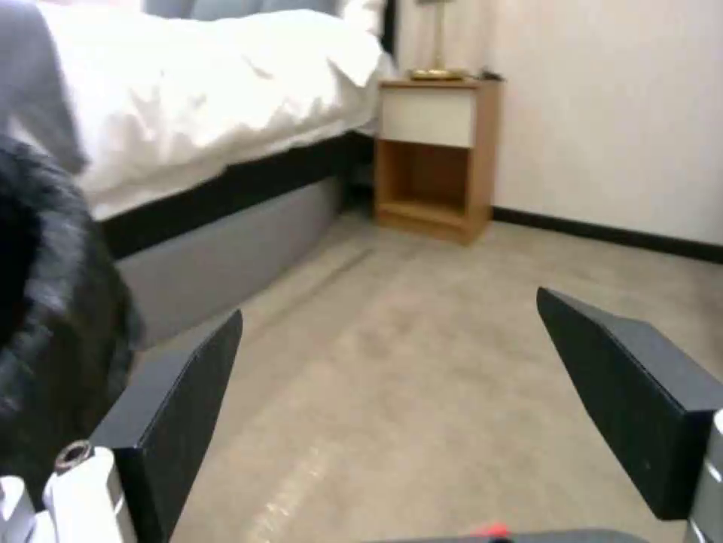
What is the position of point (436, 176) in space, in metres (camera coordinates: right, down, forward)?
(0.331, -0.311, 1.679)

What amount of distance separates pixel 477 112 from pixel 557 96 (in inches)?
15.40

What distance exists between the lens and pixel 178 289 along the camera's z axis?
91.2 cm

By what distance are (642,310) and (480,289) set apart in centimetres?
43.4

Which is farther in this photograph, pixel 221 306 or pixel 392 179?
pixel 392 179

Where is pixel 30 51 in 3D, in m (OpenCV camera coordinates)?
(-0.529, -0.258, 0.587)

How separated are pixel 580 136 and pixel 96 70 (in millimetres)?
1504

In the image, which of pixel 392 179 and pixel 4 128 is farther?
pixel 392 179

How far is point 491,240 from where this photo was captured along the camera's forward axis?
4.757ft

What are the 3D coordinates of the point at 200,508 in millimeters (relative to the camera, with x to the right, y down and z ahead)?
(-247, 274, 562)

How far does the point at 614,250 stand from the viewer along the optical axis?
1.378m

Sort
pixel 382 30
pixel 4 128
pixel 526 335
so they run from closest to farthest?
pixel 4 128 < pixel 526 335 < pixel 382 30

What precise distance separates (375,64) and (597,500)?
3.368 feet

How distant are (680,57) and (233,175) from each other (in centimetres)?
143.3

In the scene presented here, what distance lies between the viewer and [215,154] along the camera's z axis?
88.3 cm

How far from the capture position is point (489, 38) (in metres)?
1.498

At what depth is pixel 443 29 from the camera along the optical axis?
62.41 inches

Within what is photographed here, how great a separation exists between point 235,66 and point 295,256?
499 mm

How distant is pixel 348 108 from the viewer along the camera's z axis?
1.280m

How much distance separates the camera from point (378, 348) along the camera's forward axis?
0.893 metres

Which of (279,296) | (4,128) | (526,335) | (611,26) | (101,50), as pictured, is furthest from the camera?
(611,26)

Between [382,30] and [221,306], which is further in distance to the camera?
[382,30]

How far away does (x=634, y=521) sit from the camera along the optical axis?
1.811 ft
